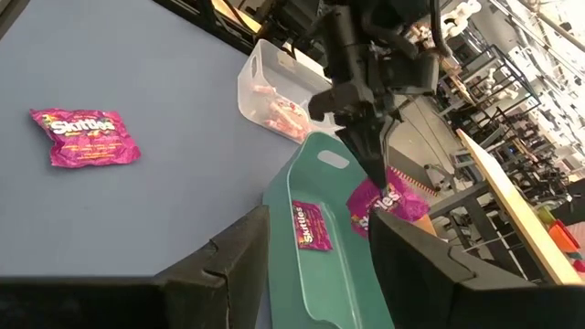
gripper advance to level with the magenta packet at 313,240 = 27.2 cm.
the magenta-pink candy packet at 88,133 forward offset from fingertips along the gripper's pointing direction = 19.3 cm.
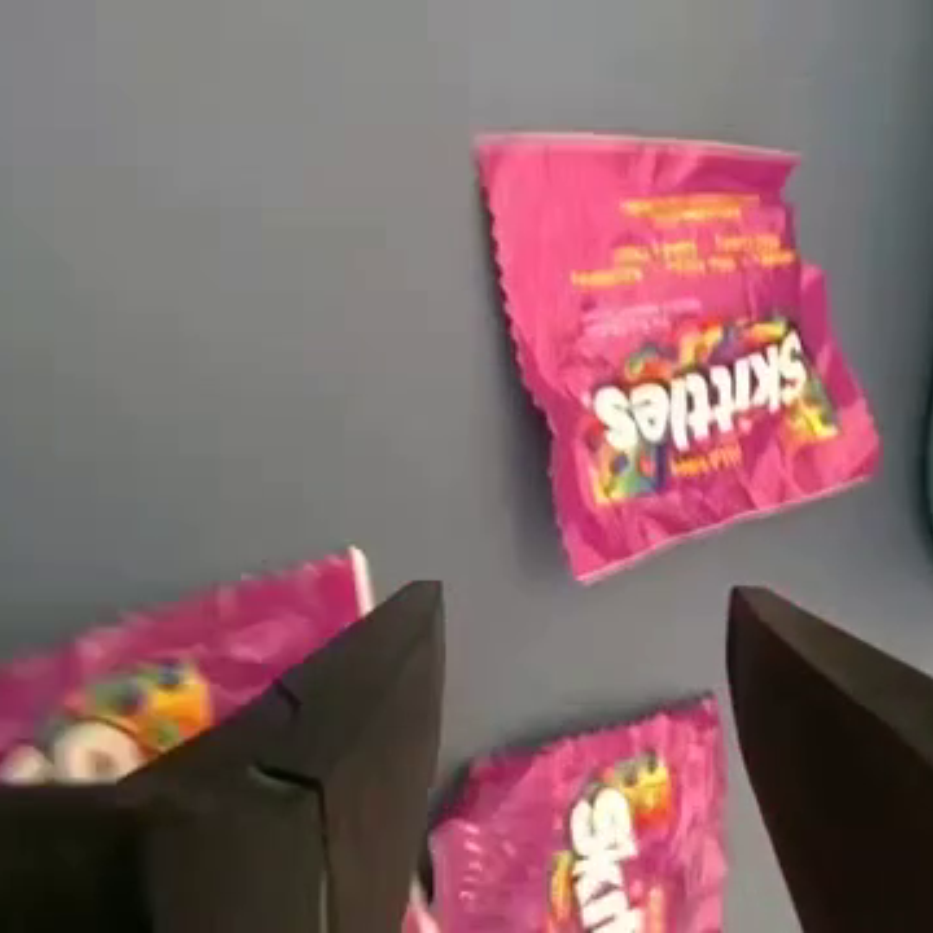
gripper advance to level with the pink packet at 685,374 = 5.3 cm.
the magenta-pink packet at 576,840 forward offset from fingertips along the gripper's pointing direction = 1.5 cm.
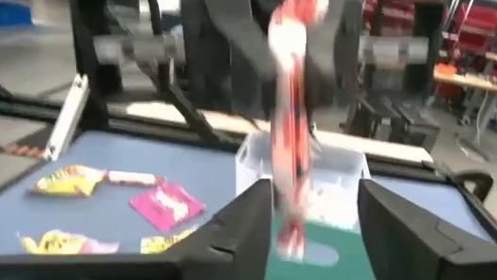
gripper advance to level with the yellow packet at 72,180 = 26.6 cm.
